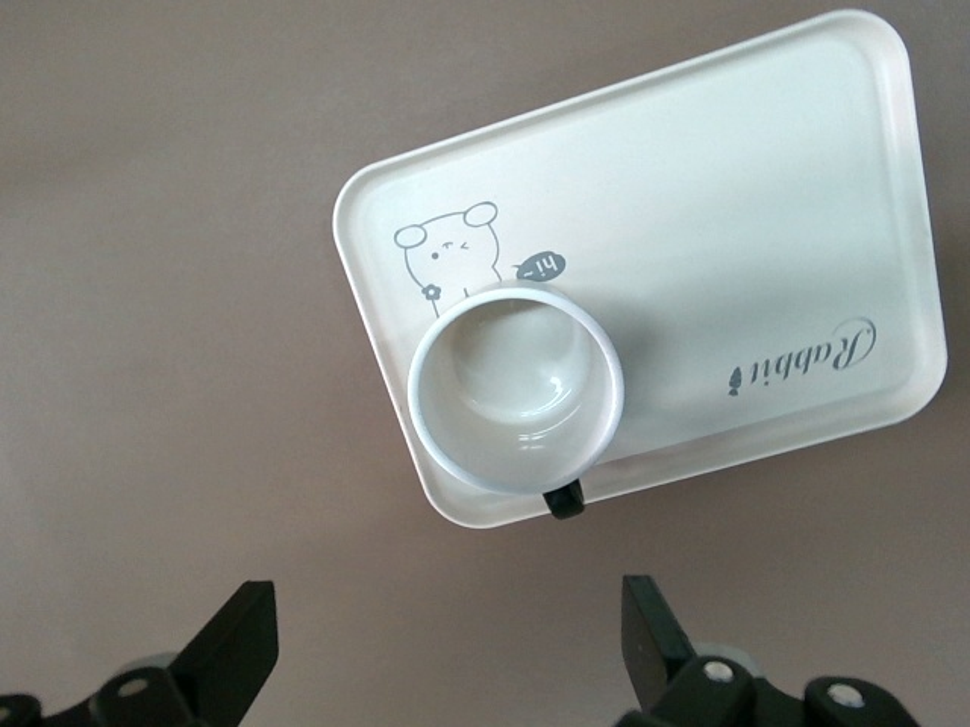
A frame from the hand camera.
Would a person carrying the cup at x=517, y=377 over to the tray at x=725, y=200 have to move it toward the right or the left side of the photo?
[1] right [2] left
1
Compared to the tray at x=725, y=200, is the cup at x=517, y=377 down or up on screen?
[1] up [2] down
2
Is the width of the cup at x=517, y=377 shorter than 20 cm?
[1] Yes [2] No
1
